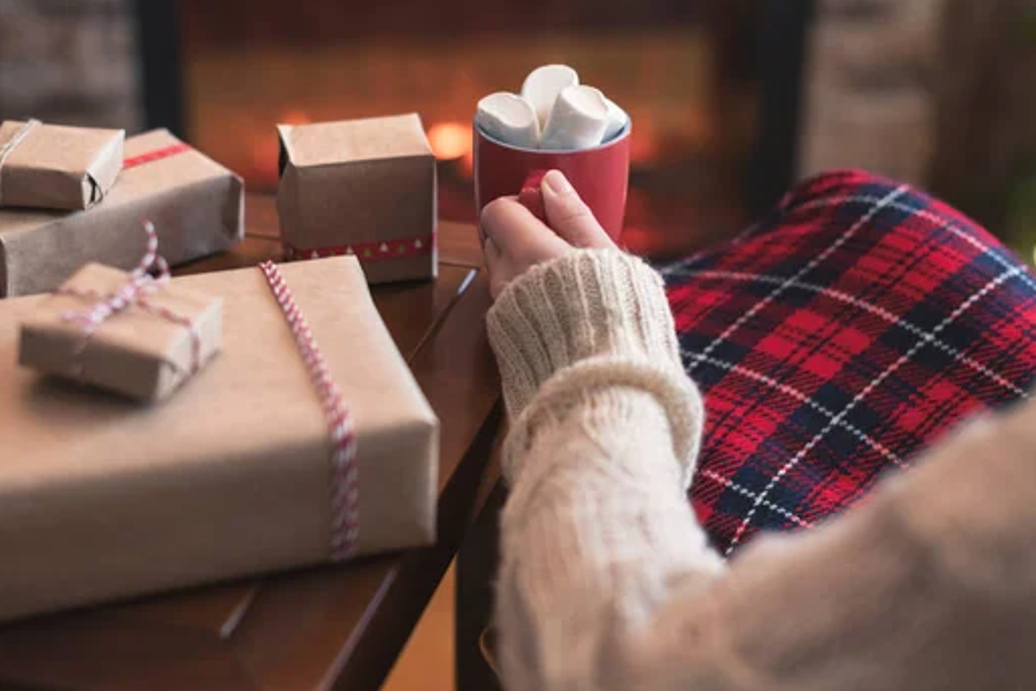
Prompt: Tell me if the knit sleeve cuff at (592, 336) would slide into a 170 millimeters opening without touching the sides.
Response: Yes.

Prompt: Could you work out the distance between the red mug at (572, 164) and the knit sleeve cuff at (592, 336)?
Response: Approx. 135 millimeters.

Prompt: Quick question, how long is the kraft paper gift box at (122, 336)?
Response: Approx. 87 millimeters.

